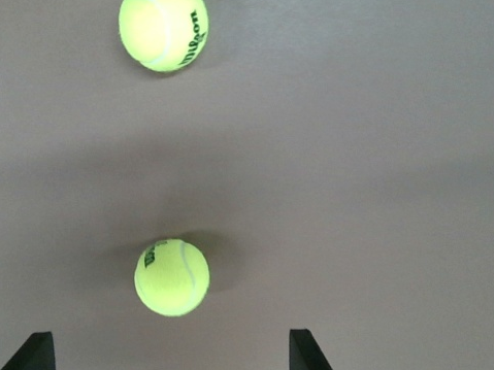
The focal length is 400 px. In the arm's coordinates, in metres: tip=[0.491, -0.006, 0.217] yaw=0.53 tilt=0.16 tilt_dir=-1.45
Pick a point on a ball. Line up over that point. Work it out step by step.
Ball: at (162, 18)
Spot straight below the gripper: (198, 197)
Offset right in the image ≈ -0.021 m
Offset up in the image ≈ 0.146 m
Image right, in the arm's axes = (cos(yaw), sin(yaw)) = (cos(0.53), sin(0.53)) = (0.863, 0.506)
Image up, in the arm's axes = (-sin(yaw), cos(yaw)) = (-0.506, 0.863)
Move = offset right · image right + offset up · image up = -0.021 · (0.863, 0.506) + 0.146 · (-0.506, 0.863) = (-0.092, 0.115) m
Target = tip + move = (0.491, -0.006) + (-0.092, 0.115) = (0.399, 0.109) m
Length of the move = √((-0.092)² + 0.115²) = 0.147 m
Lined up before the move (within 0.02 m)? 0.147 ≥ 0.02, so no
